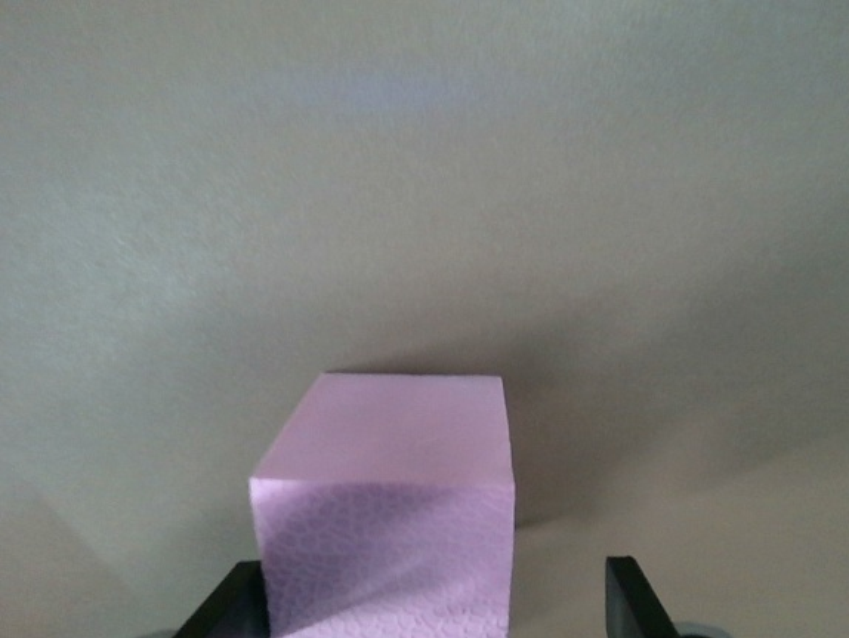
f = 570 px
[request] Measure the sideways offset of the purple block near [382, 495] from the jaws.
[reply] left by 10mm
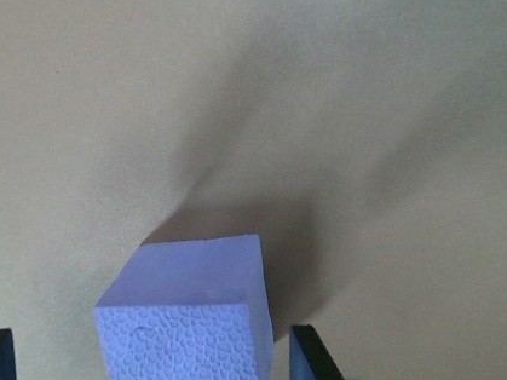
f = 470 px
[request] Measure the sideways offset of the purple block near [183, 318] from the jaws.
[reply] right by 10mm
